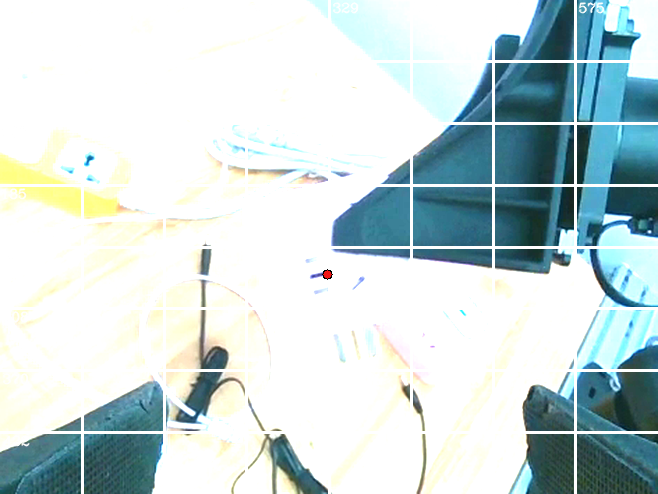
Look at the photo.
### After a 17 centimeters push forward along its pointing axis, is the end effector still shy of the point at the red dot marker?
nope

